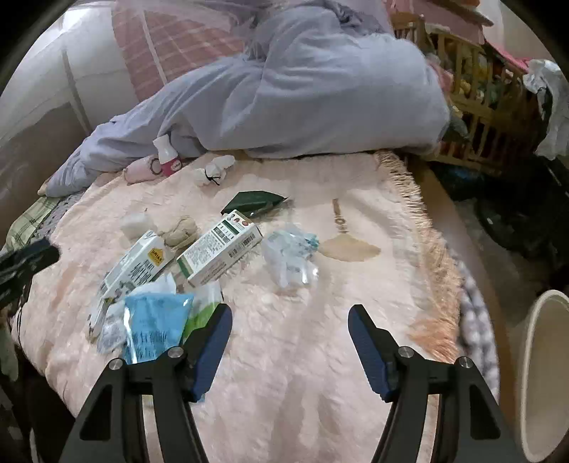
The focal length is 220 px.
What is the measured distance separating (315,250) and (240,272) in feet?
0.29

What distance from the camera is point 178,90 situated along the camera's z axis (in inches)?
13.37

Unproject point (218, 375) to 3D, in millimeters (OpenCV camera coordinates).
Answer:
(-59, 108, 163)

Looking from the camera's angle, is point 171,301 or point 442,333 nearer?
point 442,333

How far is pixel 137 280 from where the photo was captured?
248 mm

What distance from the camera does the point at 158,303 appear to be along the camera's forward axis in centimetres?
18.6

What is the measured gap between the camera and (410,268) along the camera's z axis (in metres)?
0.20

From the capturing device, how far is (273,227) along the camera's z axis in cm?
28.1

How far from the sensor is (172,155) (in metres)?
0.42

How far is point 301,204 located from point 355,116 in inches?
5.65

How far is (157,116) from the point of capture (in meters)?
0.38

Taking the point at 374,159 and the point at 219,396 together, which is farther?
the point at 374,159

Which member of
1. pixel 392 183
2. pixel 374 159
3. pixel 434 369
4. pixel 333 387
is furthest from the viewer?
pixel 374 159

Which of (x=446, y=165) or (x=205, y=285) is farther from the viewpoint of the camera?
(x=446, y=165)

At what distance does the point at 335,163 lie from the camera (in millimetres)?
306

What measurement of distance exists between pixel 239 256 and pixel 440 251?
23.0cm

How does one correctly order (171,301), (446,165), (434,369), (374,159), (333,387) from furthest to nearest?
(446,165) > (374,159) > (171,301) > (333,387) > (434,369)

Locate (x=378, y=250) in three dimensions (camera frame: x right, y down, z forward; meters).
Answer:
(0.098, 0.000, 0.220)

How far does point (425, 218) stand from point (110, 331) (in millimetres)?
393

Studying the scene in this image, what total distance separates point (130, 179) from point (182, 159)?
18.5 centimetres

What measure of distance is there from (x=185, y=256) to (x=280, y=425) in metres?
0.21

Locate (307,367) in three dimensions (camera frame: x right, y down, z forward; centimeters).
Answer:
(1.7, 9.2, 15.7)

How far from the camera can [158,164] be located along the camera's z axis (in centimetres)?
45.9
